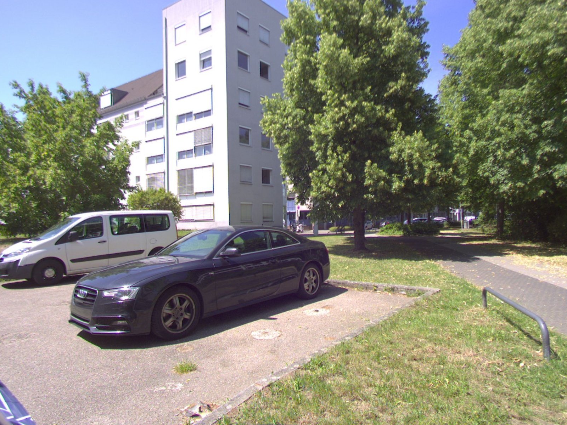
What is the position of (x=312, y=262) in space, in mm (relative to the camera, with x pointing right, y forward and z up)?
(536, 6604, -917)

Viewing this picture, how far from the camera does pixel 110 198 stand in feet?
56.6

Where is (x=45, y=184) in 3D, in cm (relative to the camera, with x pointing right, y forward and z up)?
(-1095, 1600, 125)

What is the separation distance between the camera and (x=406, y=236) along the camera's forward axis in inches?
1086

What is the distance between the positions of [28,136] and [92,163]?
5.75 m

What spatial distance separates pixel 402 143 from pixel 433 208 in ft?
9.12

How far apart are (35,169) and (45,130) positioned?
201 cm

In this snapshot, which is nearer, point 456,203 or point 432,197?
point 432,197

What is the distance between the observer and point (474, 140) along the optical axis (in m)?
13.6

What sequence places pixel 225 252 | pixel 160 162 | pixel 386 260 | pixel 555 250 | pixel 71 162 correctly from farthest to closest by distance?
pixel 160 162 > pixel 71 162 > pixel 555 250 > pixel 386 260 > pixel 225 252

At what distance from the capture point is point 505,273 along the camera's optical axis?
9130 millimetres

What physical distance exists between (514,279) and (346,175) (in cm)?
573

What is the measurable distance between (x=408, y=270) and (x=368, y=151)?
16.9ft

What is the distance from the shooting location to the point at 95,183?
55.1 feet

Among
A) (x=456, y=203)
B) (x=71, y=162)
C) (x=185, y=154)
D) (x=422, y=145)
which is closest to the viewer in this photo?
(x=422, y=145)

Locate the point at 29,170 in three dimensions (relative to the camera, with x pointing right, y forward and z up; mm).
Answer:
(-10959, 14987, 1742)

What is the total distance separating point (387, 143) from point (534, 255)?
6.50 m

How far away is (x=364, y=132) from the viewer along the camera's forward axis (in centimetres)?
1236

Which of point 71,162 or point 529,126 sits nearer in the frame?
point 529,126

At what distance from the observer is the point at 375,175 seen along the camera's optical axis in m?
11.7

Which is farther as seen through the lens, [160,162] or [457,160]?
[160,162]

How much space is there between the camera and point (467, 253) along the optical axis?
46.4ft

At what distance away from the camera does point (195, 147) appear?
1158 inches
